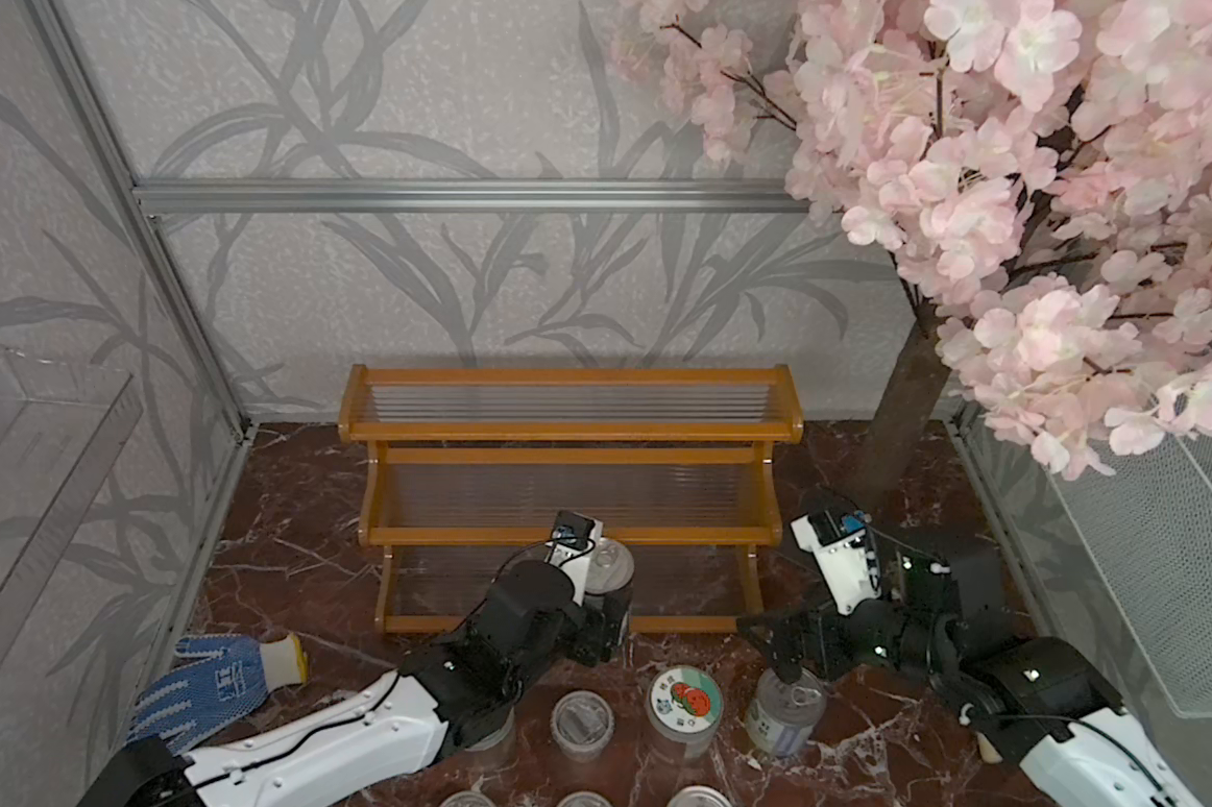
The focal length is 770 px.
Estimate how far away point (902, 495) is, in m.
1.136
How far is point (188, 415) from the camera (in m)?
1.154
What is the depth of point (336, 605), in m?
1.022
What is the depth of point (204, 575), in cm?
105.8
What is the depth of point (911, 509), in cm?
112.1
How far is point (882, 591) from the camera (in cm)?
69.3
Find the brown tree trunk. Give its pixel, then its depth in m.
(890, 449), 0.915 m
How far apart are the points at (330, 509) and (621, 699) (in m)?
0.510
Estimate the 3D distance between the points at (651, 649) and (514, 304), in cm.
52.4
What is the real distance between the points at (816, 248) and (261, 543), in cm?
87.7
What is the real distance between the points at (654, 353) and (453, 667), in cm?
70.4
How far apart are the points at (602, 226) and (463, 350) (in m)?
0.291
